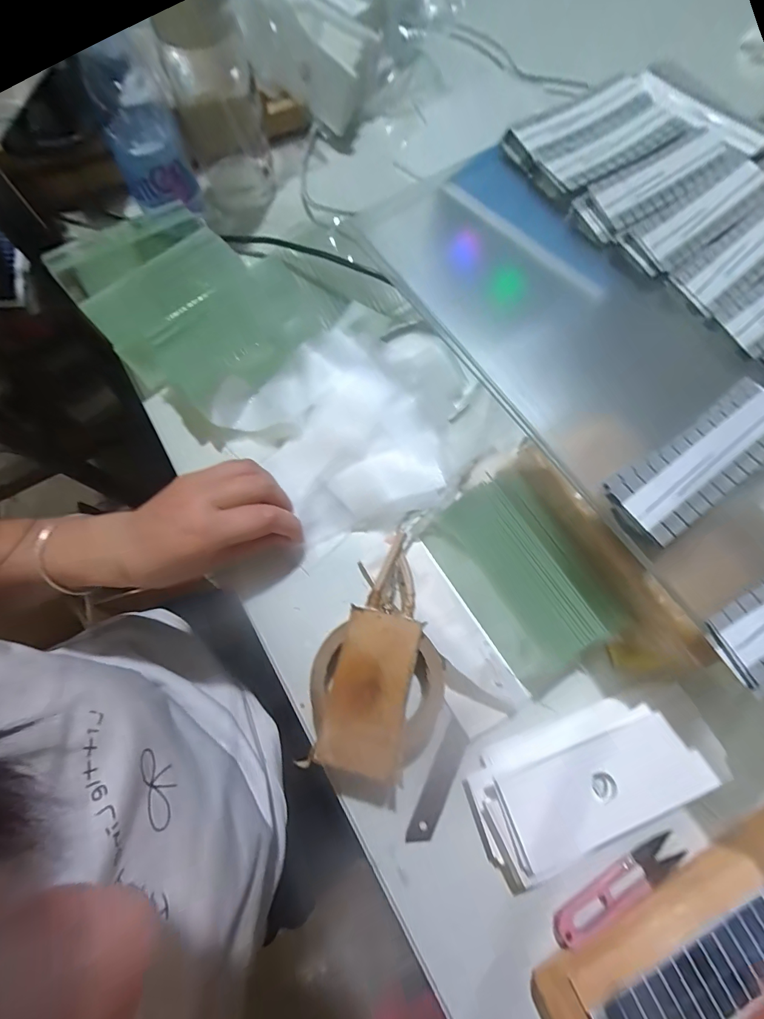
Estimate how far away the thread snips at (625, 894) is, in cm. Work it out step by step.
Endpoints: (557, 944), (684, 850)
Real span: about 10.7 cm
Span in the image = sqrt((684 - 557)^2 + (944 - 850)^2) = 158 px
Focal length: about 410 px
Distance = focal length * real span / span in the image = 410 * 10.7 / 158 = 27.8 cm
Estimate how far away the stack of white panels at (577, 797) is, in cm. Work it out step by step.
Endpoints: (489, 861), (697, 748)
Real span: about 16.1 cm
Span in the image = sqrt((697 - 489)^2 + (861 - 748)^2) = 237 px
Distance = focal length * real span / span in the image = 410 * 16.1 / 237 = 27.9 cm
